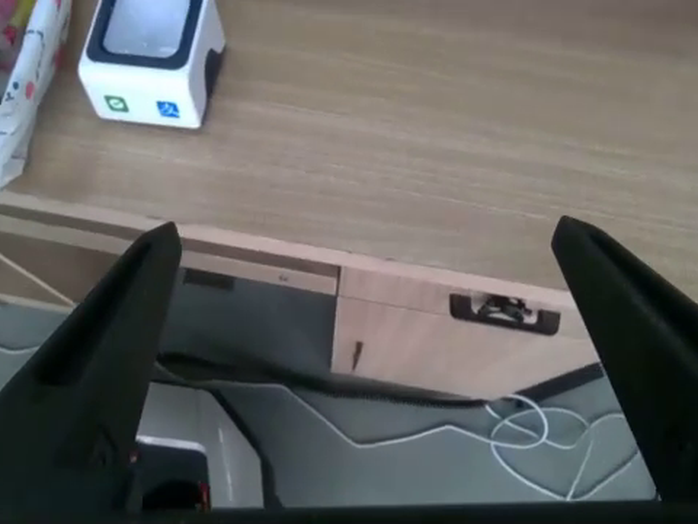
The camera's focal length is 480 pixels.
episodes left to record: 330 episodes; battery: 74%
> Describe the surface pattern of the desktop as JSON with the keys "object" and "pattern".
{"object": "desktop", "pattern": "wood grain"}
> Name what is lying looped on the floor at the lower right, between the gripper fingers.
A white cable
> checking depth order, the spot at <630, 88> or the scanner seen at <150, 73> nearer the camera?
the scanner seen at <150, 73>
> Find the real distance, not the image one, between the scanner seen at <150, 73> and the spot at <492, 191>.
0.302 meters
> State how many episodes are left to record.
330 episodes
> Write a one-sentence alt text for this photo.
A view between two black gripper fingers shows a desk with a white device on top and a loose white cable on the grey floor below.
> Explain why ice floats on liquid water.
Ice floats because water expands as it freezes, making ice less dense than liquid water.
